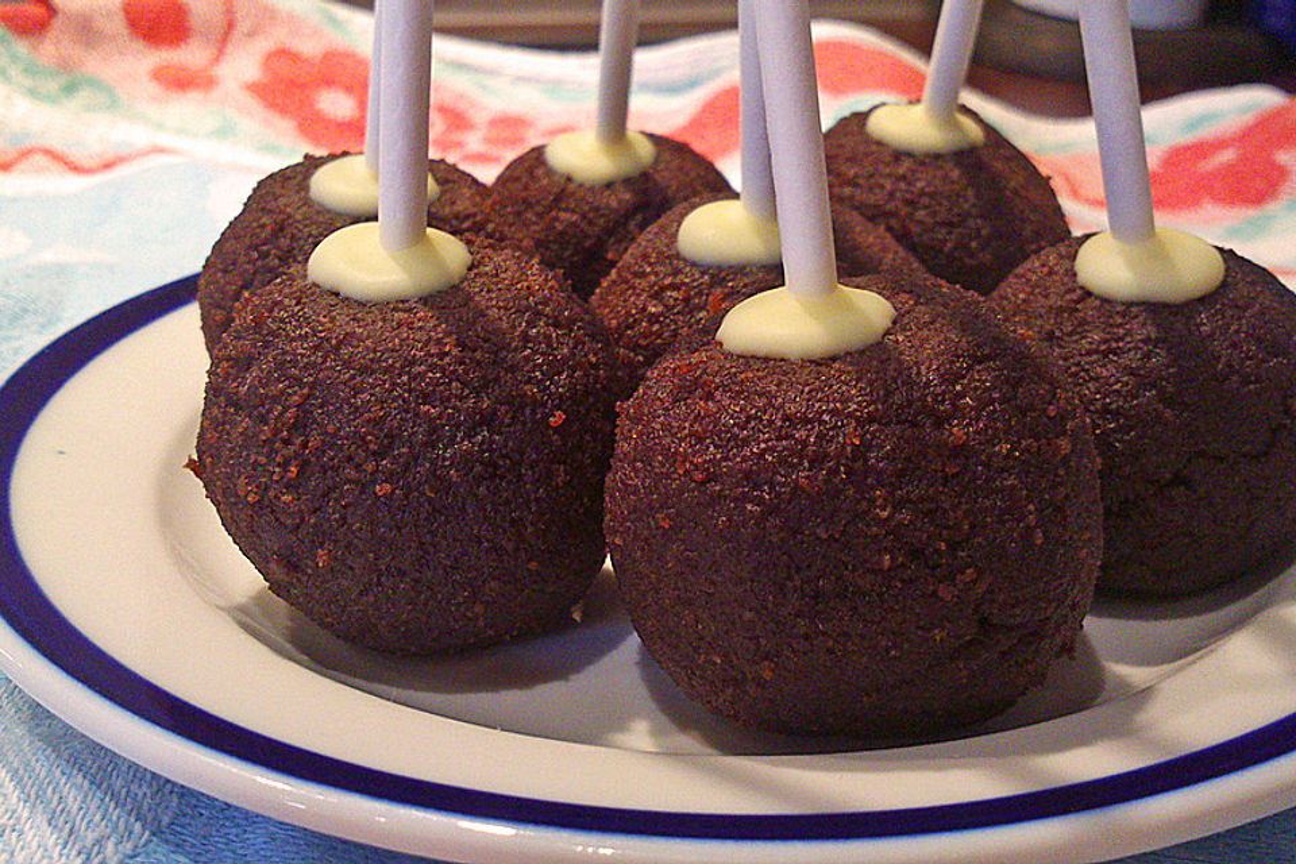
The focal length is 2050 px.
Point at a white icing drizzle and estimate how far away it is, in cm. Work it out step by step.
Position in the image: (806, 323)
Edges: (716, 334), (894, 315)
Size in pixels = √((894 − 716)² + (334 − 315)²) = 179 px
Actual size ≈ 1.5 cm
Distance from the camera = focal length × actual size ÷ size in pixels = 2050 × 1.5 ÷ 179 = 17.2 cm
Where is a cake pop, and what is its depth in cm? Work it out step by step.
Position in the image: (304, 227)
Edges: (199, 276), (471, 176)
Size in pixels = √((471 − 199)² + (276 − 176)²) = 290 px
Actual size ≈ 3.2 cm
Distance from the camera = focal length × actual size ÷ size in pixels = 2050 × 3.2 ÷ 290 = 22.6 cm
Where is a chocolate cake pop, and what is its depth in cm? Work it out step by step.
Position in the image: (857, 524)
Edges: (610, 548), (1096, 500)
Size in pixels = √((1096 − 610)² + (548 − 500)²) = 488 px
Actual size ≈ 4.1 cm
Distance from the camera = focal length × actual size ÷ size in pixels = 2050 × 4.1 ÷ 488 = 17.2 cm
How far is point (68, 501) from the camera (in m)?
0.203
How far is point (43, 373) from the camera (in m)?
0.224
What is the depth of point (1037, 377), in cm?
17.8
